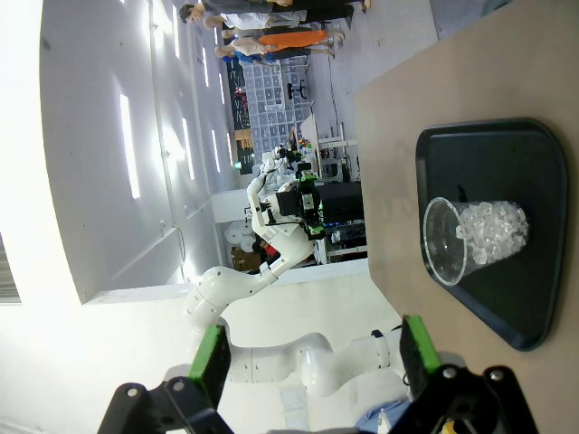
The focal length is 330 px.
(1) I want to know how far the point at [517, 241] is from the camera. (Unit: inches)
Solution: 11.2 in.
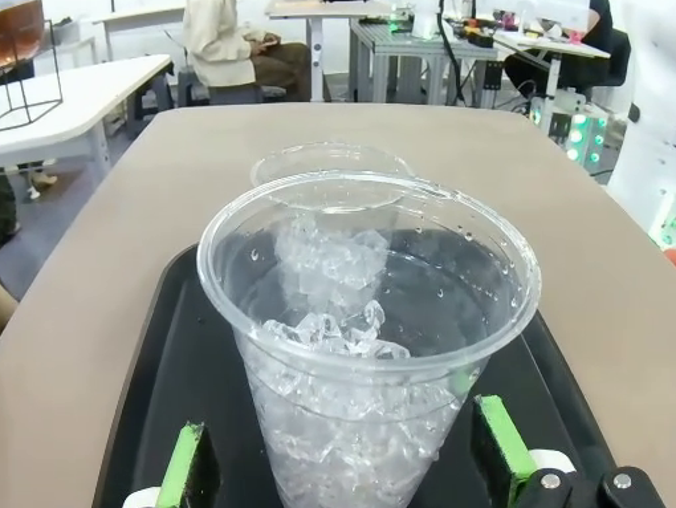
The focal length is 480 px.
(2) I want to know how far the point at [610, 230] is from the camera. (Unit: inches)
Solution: 17.3 in.
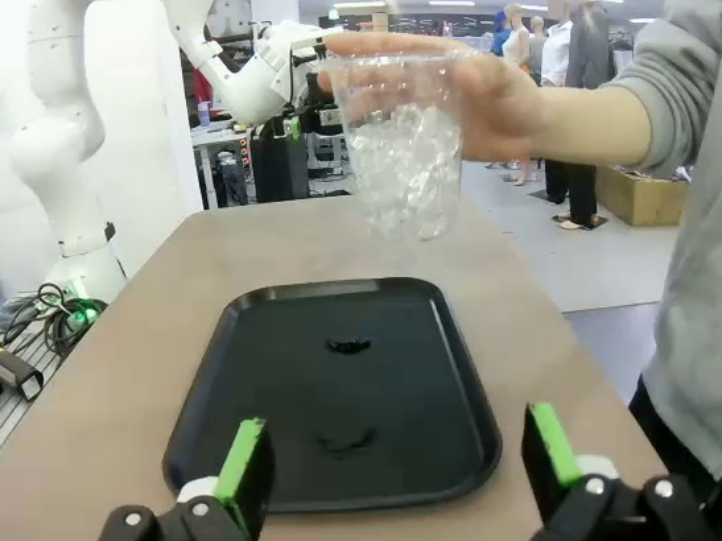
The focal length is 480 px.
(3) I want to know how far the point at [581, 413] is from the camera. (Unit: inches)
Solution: 14.4 in.
